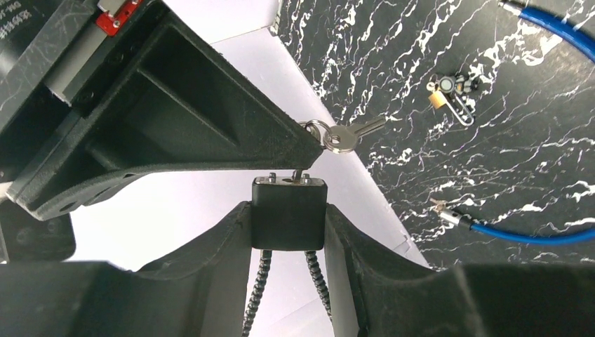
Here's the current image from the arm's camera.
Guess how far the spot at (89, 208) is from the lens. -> That's 70.9 centimeters.
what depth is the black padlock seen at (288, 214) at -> Approximately 13.2 centimeters.
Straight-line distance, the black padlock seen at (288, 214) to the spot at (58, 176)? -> Close to 9.3 centimeters.
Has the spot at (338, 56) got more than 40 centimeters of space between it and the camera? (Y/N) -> Y.
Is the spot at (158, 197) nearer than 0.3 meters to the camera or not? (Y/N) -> N.
